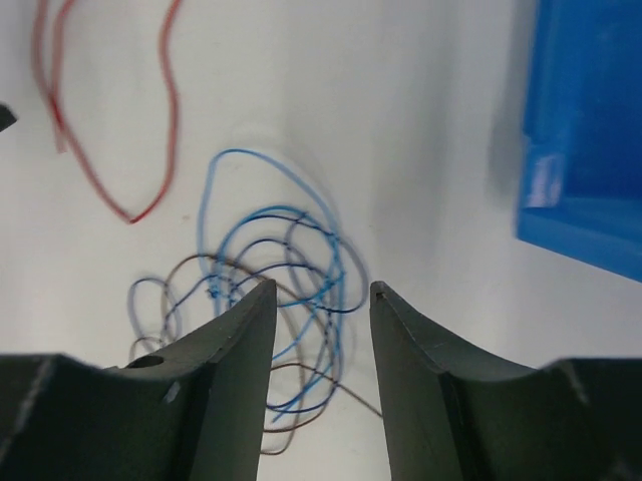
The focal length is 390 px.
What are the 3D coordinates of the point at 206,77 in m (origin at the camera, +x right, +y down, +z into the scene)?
(-0.079, -0.110, 0.259)

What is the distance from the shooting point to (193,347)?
8.3 cm

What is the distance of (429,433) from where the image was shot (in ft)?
0.203

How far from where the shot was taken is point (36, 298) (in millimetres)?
376

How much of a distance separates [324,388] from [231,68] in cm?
22.5

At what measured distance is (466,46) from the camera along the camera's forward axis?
0.658 ft

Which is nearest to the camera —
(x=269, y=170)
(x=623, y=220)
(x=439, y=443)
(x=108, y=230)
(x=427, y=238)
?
(x=439, y=443)

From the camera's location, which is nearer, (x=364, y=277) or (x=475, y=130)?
(x=475, y=130)

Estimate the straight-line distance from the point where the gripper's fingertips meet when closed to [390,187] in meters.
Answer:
0.103

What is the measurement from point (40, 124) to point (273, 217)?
22.7 cm

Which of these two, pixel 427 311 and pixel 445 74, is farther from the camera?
pixel 427 311

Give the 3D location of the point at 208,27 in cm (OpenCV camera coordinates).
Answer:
(-7.6, -13.9, 25.1)

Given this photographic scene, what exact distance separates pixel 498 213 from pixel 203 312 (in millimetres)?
221

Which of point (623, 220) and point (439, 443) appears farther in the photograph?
point (623, 220)

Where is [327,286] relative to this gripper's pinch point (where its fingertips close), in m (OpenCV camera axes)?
(0.003, 0.011, 0.110)

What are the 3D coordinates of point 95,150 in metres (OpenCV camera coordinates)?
(-0.182, -0.073, 0.308)

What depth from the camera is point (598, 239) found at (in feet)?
0.402

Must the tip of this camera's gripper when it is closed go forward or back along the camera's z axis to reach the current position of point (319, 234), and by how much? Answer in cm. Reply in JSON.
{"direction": "forward", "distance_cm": 10.4}

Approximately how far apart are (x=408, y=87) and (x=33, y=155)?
321 mm

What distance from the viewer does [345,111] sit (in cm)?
23.0

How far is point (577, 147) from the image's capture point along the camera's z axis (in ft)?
0.625

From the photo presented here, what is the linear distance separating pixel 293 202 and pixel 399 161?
73 millimetres

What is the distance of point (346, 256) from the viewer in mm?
250

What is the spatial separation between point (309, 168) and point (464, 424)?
20.8cm

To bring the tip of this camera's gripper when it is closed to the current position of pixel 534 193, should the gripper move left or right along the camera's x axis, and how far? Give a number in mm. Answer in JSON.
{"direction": "right", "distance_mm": 84}

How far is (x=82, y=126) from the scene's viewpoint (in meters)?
0.307

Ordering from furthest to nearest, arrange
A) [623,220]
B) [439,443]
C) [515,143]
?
[515,143] → [623,220] → [439,443]
